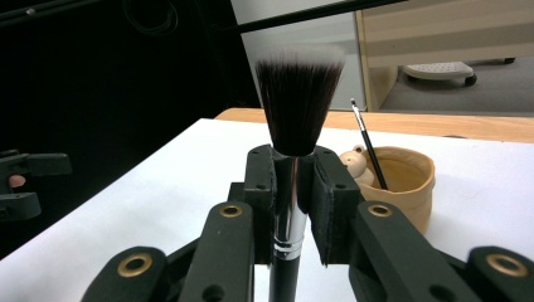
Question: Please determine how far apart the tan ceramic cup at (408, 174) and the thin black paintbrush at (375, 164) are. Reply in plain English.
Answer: I'd say 1.4 inches.

